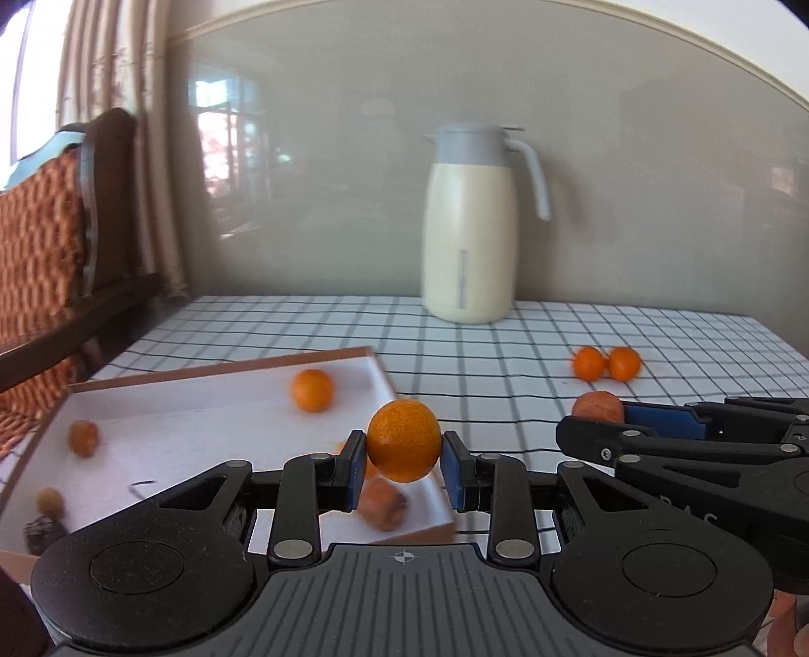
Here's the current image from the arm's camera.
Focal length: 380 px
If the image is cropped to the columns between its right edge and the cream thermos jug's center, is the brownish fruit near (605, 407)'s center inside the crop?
Yes.
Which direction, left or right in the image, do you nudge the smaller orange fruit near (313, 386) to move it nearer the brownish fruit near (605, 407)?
Right.
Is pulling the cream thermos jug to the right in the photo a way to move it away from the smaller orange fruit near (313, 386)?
Yes.
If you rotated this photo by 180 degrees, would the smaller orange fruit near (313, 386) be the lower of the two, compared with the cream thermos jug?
No.
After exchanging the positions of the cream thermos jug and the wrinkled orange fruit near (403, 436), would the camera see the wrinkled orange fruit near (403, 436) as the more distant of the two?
Yes.
